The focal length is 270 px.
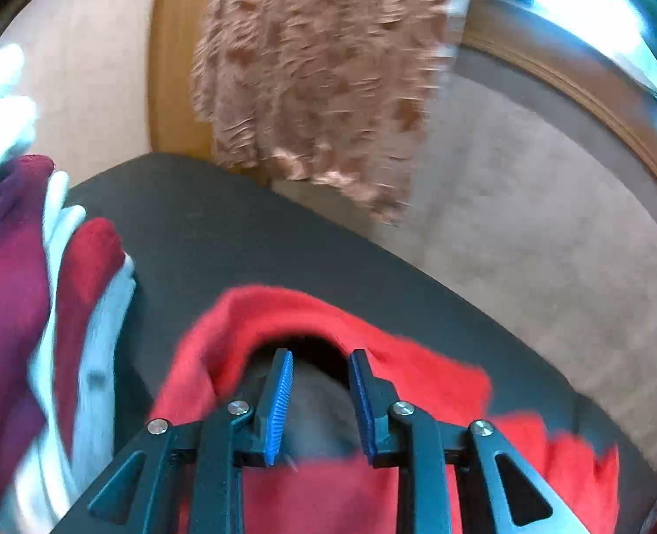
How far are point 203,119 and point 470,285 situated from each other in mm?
603

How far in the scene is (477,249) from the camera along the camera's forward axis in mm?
450

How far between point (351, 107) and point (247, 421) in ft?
1.168

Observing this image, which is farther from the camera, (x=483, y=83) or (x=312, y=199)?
(x=312, y=199)

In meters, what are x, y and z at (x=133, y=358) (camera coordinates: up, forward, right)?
(-0.073, 0.172, -0.161)

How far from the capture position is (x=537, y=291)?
40.0 cm

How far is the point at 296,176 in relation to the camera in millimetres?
419

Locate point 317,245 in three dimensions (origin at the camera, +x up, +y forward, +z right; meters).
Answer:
(0.026, 0.319, -0.012)

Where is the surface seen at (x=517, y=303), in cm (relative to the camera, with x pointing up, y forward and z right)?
(-6.7, 43.9, 37.6)

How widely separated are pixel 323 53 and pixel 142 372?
1.330 ft

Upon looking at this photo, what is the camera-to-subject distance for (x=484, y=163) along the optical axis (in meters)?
0.369

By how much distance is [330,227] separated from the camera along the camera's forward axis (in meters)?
0.350

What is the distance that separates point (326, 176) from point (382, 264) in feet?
0.585

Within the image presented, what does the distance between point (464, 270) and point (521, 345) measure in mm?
245

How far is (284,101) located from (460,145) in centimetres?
28.5

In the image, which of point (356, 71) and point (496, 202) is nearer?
point (356, 71)

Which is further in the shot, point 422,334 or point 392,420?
point 422,334

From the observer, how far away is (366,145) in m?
0.333

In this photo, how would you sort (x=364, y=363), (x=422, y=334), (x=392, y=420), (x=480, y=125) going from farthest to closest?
(x=480, y=125) → (x=422, y=334) → (x=364, y=363) → (x=392, y=420)

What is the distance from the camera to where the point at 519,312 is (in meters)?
0.442

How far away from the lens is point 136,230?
0.281 meters

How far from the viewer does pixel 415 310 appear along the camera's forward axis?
0.890 feet

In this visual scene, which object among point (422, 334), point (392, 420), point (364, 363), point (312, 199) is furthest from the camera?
point (312, 199)
